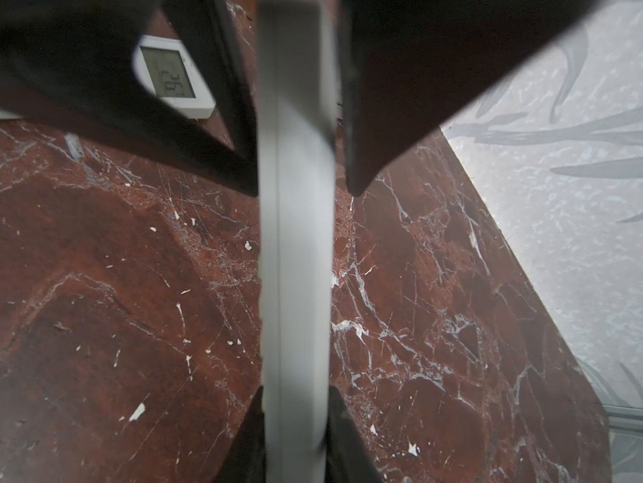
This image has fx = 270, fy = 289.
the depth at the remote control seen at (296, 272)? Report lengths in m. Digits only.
0.056
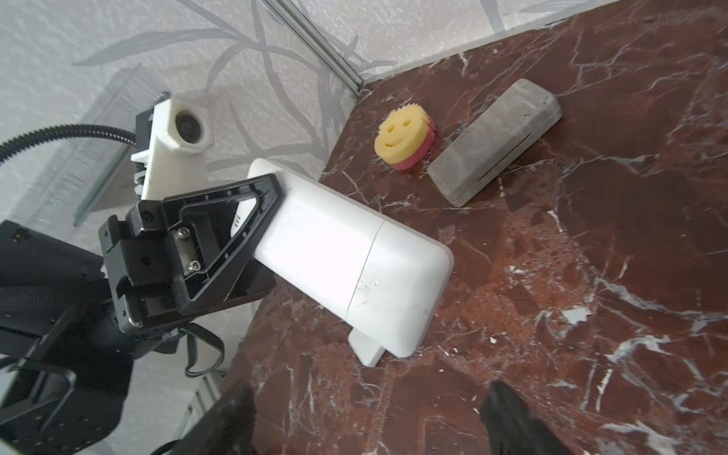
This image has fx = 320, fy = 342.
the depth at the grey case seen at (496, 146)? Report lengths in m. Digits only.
0.379
